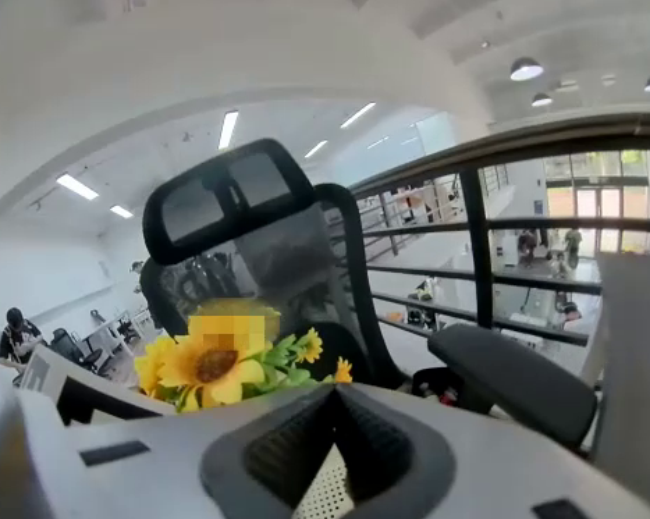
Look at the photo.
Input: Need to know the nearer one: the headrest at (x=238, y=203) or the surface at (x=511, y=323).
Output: the headrest at (x=238, y=203)
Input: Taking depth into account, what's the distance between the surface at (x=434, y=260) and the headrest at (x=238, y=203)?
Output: 110.9 inches
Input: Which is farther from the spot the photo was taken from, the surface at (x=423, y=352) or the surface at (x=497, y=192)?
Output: the surface at (x=497, y=192)
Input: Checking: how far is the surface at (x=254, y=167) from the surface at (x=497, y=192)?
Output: 228.7 inches
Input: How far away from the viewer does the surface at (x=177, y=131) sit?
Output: 109.4 inches
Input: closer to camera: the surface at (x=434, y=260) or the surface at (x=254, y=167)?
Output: the surface at (x=254, y=167)
